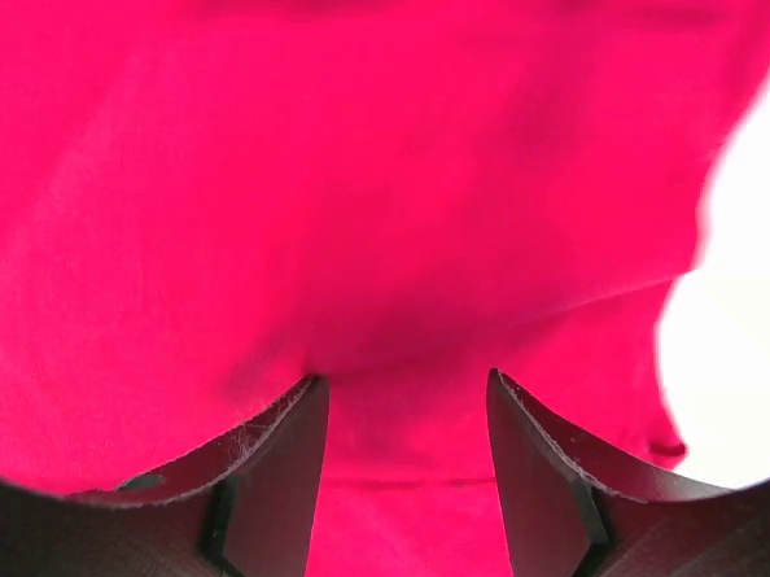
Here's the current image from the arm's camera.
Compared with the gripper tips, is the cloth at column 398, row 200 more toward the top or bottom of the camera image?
top
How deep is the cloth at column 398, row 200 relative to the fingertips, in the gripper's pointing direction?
3.5 centimeters
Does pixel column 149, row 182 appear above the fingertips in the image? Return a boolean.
true
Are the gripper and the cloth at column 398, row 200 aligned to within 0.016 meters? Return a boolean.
false
